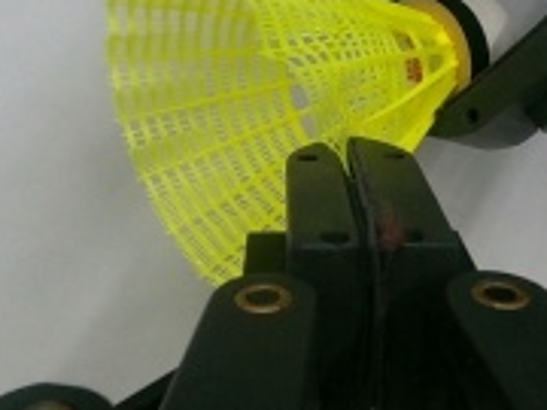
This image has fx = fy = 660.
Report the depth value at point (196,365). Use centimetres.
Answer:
6.7 centimetres
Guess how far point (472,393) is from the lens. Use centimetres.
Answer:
6.8 centimetres
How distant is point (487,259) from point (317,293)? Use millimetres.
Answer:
100 millimetres
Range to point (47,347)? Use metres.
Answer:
0.156 metres
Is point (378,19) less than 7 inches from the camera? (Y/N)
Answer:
Y
